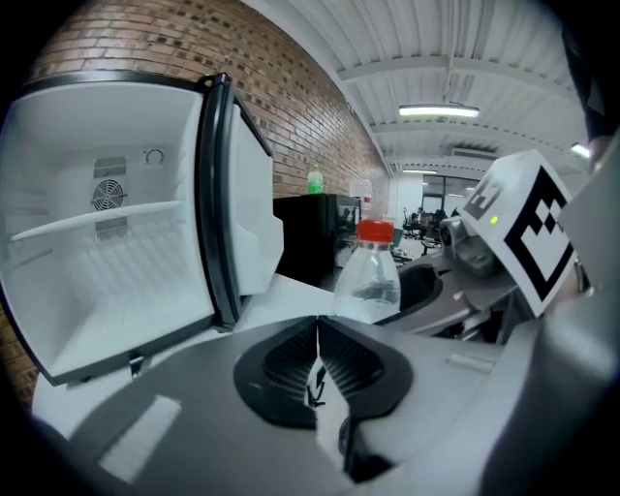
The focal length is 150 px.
Estimate how far from the lens the spot at (393, 127) is. In inches, please. Digits only.
93.9
So how far away from us is the spot at (410, 180) in this picture? In inches, please. Digits only.
173.0
How much distance separates the camera from the spot at (194, 318)? In inches, please. Digits only.
8.5
How far away does the spot at (201, 288) sit from the point where this was shot? In inches, please. Digits only.
9.0
Let me know the depth of the spot at (335, 338). In inches, please. Digits only.
3.4
From the camera's point of view, is the spot at (409, 154) or the spot at (272, 318) farther away?
spot at (409, 154)
Taking depth into account, what's the distance between the spot at (194, 318) and the spot at (409, 154)? In inches, please. Digits only.
205.4
